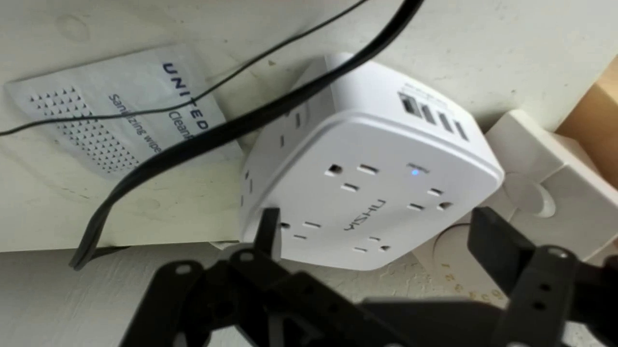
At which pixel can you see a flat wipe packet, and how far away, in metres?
(140, 91), 0.148 metres

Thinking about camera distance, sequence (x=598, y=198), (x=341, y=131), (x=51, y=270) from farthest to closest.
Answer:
(x=51, y=270) > (x=598, y=198) > (x=341, y=131)

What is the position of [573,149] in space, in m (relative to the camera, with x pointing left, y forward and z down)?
(-0.137, 0.185, -0.014)

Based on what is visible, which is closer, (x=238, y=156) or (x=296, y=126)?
(x=296, y=126)

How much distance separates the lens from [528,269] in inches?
3.93

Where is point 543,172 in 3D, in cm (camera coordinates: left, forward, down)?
(-10.1, 15.4, -0.1)

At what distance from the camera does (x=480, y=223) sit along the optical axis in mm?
150

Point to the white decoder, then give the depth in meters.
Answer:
(381, 186), 0.148 meters

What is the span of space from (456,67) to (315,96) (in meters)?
0.068

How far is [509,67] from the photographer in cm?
15.8

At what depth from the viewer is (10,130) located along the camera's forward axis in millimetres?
161

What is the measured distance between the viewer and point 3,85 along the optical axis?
5.65 inches

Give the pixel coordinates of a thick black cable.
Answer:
(232, 129)

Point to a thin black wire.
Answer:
(299,36)

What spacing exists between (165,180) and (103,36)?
0.085 metres

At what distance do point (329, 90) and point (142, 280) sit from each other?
0.749ft

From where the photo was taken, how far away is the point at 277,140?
150 millimetres

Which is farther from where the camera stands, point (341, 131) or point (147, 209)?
point (147, 209)

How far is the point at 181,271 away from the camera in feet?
0.347

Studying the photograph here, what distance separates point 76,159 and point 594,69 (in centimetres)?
25.2

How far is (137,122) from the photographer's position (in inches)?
6.26
